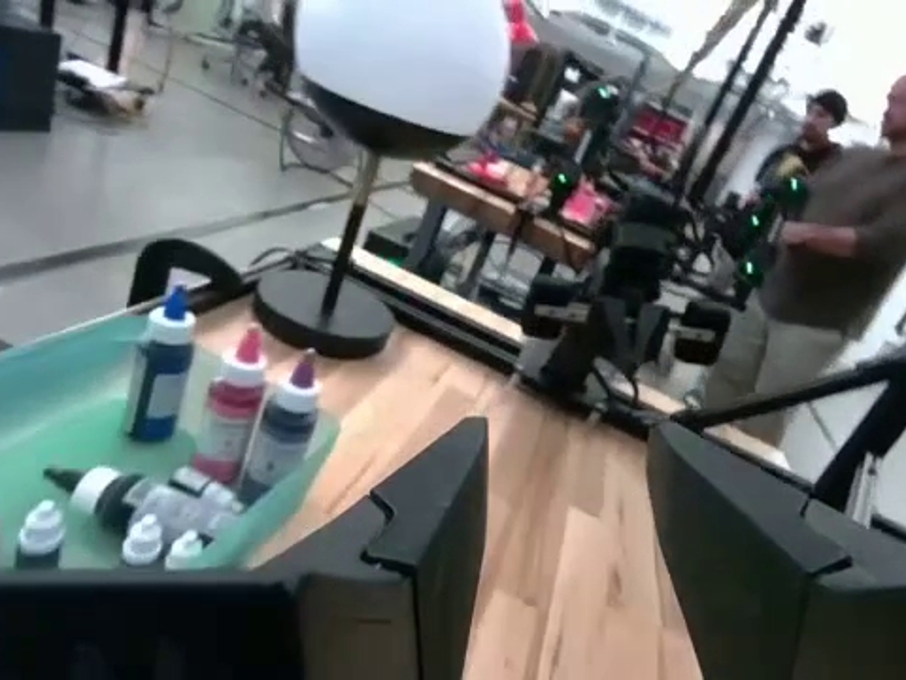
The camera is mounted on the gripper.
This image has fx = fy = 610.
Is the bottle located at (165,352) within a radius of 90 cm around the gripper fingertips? Yes
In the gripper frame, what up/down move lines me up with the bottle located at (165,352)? 8.9 cm down
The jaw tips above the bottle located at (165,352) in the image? No
